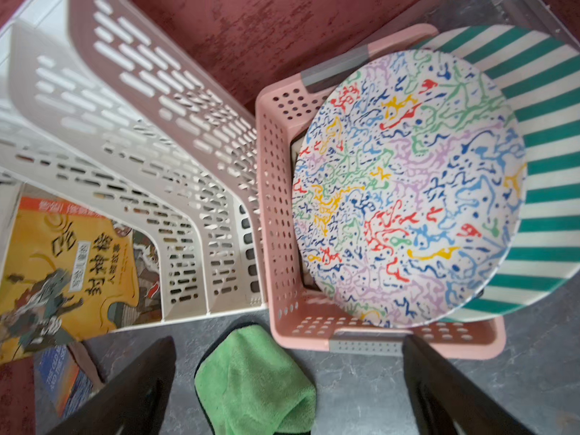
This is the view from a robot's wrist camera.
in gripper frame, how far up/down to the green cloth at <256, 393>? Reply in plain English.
In the gripper's own frame, the vertical correction needed to align with the green cloth at <256, 393> is 0.251 meters down.
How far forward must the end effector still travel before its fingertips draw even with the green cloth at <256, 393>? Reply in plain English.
The fingertips would draw even with the green cloth at <256, 393> after a forward move of 0.124 meters.
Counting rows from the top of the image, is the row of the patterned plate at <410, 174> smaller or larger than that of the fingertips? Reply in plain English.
The row number is smaller for the patterned plate at <410, 174>.
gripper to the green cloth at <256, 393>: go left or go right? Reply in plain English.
To line up with the green cloth at <256, 393>, the gripper must shift left.
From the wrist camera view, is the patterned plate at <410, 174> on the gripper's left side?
Nope
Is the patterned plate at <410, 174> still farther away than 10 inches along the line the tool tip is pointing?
Nope
